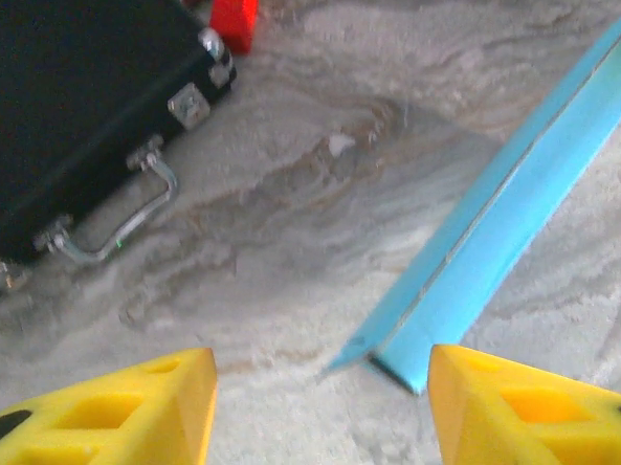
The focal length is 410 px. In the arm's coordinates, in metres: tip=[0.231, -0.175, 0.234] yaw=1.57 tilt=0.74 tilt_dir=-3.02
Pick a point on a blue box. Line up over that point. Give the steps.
Blue box: pixel (497, 235)
Spot straight below the gripper: (354, 346)
Offset right in the picture ≈ 0.065 m
Offset up in the picture ≈ 0.046 m
Picture right, in the arm's axes = (cos(yaw), sin(yaw)) = (cos(1.57), sin(1.57)) = (0.001, 1.000)
Picture up, in the arm's axes = (-sin(yaw), cos(yaw)) = (-1.000, 0.001)
Move = offset right * picture right + offset up * picture up = 0.065 * (0.001, 1.000) + 0.046 * (-1.000, 0.001) = (-0.046, 0.065) m
New position = tip + move = (0.231, -0.175) + (-0.046, 0.065) = (0.185, -0.110) m
Length of the move = sqrt((-0.046)^2 + 0.065^2) = 0.080 m
Lined up to begin with (within 0.02 m)? 0.080 >= 0.02, so no
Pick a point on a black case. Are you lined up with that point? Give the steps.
Black case: pixel (69, 88)
Spot straight below the gripper: (354, 346)
Offset right in the picture ≈ -0.205 m
Offset up in the picture ≈ 0.184 m
Picture right, in the arm's axes = (cos(yaw), sin(yaw)) = (cos(1.57), sin(1.57)) = (0.001, 1.000)
Picture up, in the arm's axes = (-sin(yaw), cos(yaw)) = (-1.000, 0.001)
Move = offset right * picture right + offset up * picture up = -0.205 * (0.001, 1.000) + 0.184 * (-1.000, 0.001) = (-0.184, -0.205) m
New position = tip + move = (0.231, -0.175) + (-0.184, -0.205) = (0.047, -0.380) m
Length of the move = sqrt((-0.184)^2 + (-0.205)^2) = 0.275 m
Lined up (within 0.02 m)? 0.275 >= 0.02, so no
